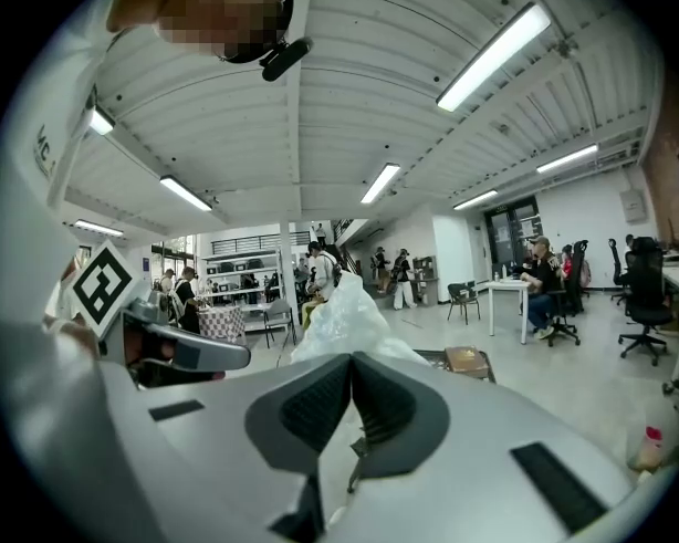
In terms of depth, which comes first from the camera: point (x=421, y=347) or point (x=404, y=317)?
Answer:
point (x=421, y=347)
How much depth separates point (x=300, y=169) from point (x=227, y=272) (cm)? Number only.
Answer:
95
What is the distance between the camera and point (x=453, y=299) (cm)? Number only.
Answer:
269
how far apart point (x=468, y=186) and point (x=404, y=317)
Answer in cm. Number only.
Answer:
358
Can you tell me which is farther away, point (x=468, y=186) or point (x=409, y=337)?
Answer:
point (x=468, y=186)
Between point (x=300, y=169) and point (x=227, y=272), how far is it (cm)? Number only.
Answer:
270
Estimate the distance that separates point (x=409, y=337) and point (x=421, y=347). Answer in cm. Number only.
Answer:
40
